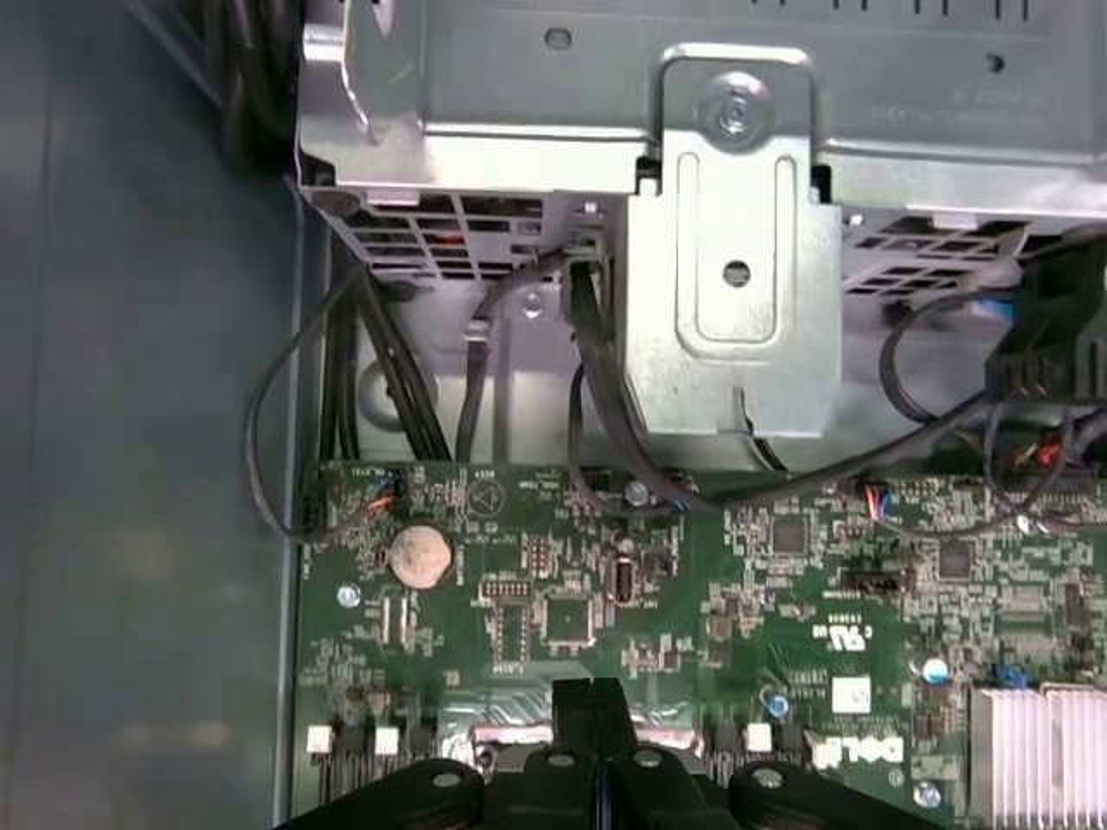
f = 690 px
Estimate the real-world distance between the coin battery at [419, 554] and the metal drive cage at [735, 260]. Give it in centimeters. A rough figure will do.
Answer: They're about 13 cm apart.
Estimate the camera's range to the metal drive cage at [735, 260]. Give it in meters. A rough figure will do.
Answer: About 0.15 m from the camera.
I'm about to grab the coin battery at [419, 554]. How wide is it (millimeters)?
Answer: Somewhere near 20 mm.
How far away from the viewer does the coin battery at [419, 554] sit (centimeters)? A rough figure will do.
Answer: Looks like 22 cm.
